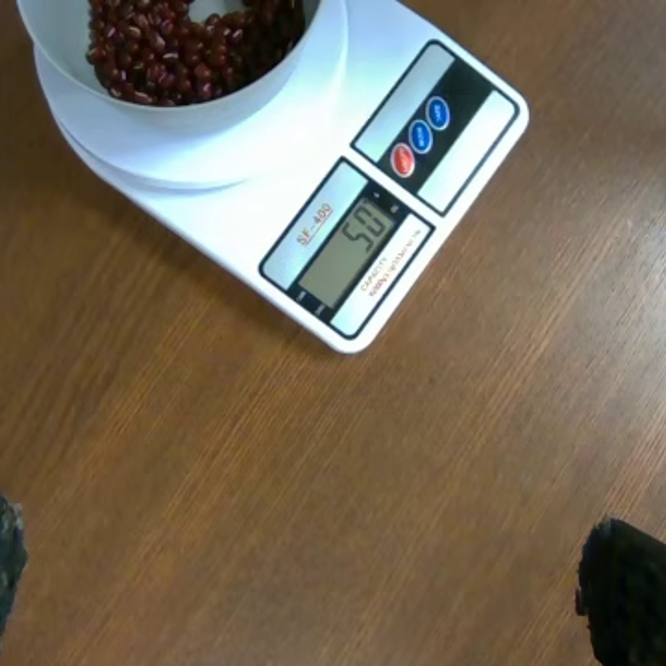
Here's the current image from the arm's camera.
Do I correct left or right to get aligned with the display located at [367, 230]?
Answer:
right
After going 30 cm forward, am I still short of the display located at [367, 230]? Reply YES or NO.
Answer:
NO
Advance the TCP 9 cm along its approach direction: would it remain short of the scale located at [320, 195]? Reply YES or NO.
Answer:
YES
